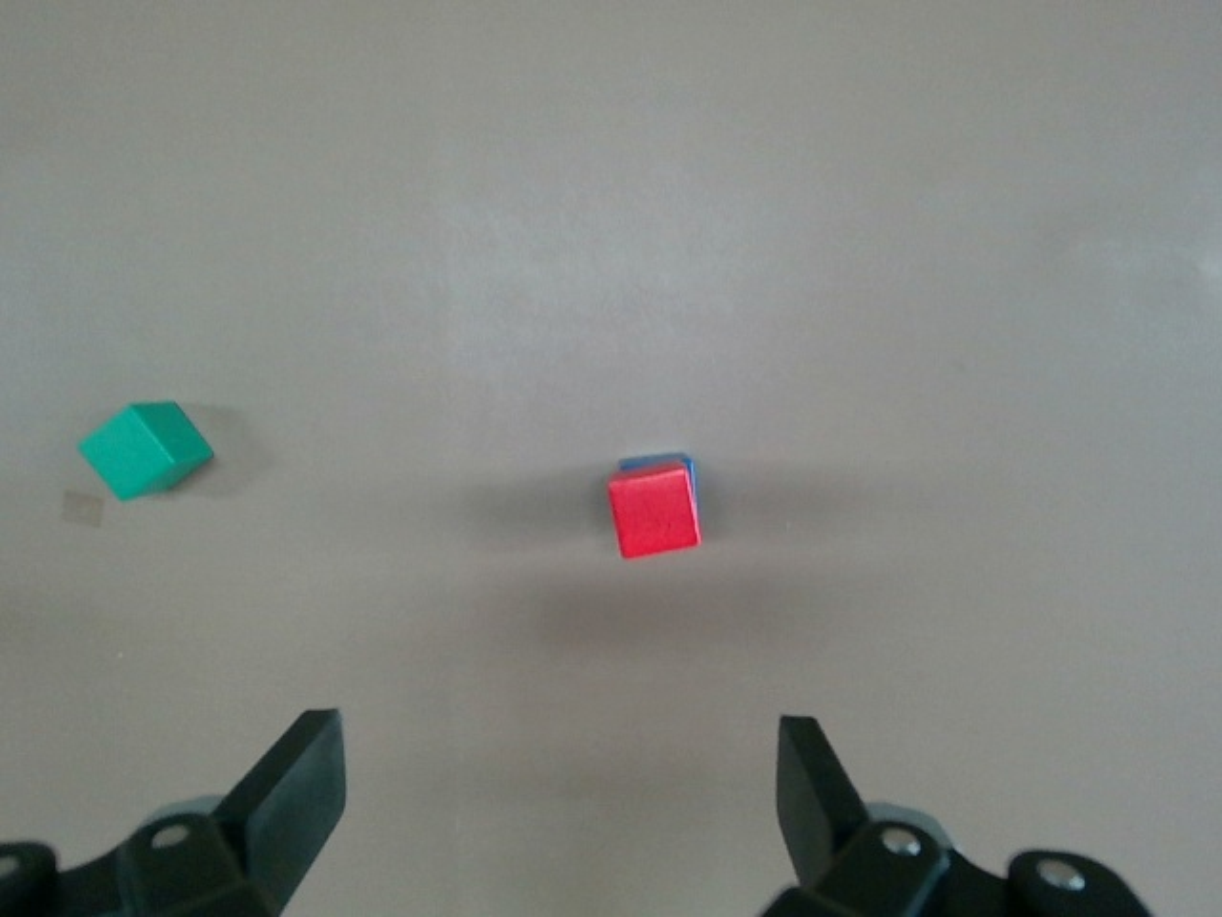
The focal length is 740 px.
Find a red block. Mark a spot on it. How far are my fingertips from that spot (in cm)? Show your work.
Where the fingertips would meet: at (567, 730), depth: about 16.4 cm
Red block: at (653, 509), depth: about 44.4 cm
Ahead = object depth - fingertip depth = 44.4 - 16.4 = 28.0 cm
Right of the fingertips: about 3.4 cm
Down from the fingertips: about -3.1 cm
Total distance = sqrt(ahead^2 + right^2 + down^2) = sqrt(28.0^2 + 3.4^2 + (-3.1)^2) = 28.4 cm
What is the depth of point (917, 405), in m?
0.538
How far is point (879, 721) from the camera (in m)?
0.568
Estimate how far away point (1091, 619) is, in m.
0.558
